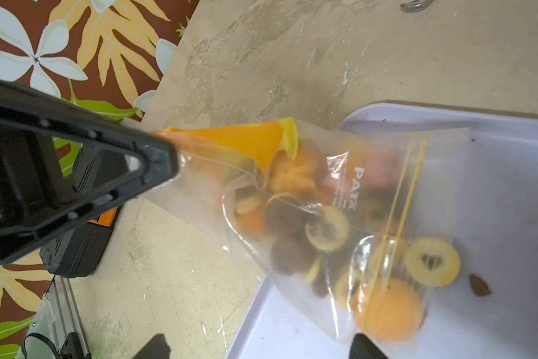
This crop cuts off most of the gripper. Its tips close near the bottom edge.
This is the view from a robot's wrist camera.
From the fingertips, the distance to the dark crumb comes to 15 cm.
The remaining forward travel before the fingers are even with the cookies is 7 cm.
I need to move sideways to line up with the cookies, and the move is 12 cm to the right.
